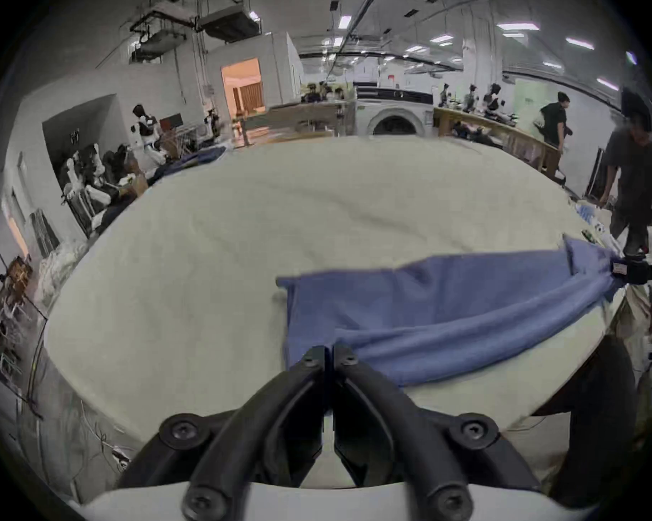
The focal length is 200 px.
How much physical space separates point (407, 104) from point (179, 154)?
14.039 feet

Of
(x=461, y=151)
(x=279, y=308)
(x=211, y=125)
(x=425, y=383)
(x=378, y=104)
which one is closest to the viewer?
(x=425, y=383)

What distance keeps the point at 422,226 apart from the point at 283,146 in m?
0.759

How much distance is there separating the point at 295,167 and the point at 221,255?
0.361 m

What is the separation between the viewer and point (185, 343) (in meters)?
0.178

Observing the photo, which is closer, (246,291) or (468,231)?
(246,291)

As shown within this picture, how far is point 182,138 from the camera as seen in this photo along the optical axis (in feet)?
9.595

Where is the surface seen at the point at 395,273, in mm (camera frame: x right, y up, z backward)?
(81, -16, -228)

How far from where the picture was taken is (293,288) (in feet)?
0.722

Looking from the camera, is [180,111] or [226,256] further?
[180,111]

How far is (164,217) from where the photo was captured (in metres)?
0.394

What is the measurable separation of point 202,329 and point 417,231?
0.317 m

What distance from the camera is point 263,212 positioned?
35.3 cm

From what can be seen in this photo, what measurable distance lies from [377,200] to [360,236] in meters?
0.116

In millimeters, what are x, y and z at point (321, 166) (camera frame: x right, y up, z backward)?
(-12, 256, -517)

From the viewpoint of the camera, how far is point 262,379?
0.157 meters

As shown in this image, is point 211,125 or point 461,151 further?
point 211,125

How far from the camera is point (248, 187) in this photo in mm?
445

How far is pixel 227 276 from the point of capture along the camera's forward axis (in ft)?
0.809

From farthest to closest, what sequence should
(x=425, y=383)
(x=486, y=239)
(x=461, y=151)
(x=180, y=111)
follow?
(x=180, y=111), (x=461, y=151), (x=486, y=239), (x=425, y=383)

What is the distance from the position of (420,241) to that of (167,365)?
357 millimetres

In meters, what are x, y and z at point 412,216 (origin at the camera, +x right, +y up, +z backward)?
(0.146, 0.075, -0.318)

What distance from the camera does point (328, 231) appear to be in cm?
30.0
